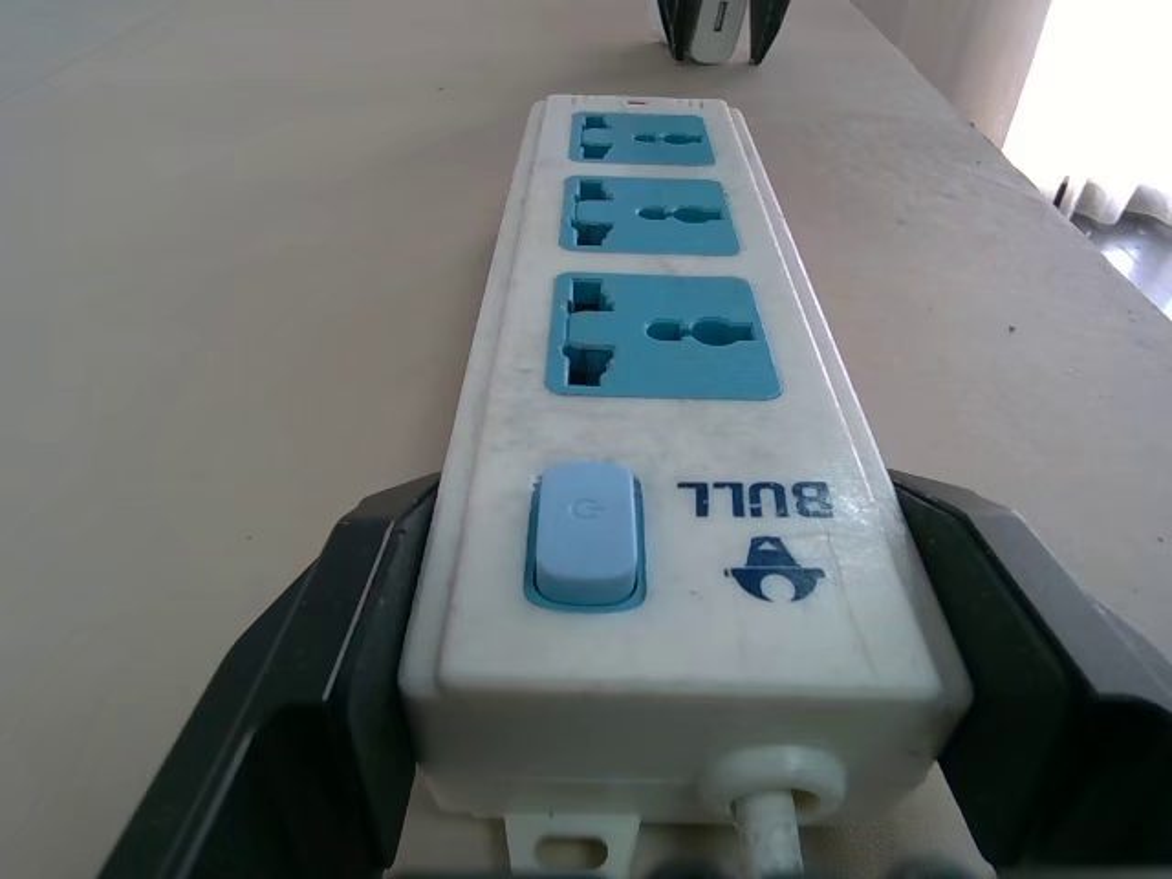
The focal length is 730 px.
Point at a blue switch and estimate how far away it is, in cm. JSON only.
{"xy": [583, 566], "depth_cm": 7.4}
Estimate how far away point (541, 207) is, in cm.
14.7
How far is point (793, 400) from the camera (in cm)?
9.9
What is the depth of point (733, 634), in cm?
7.2
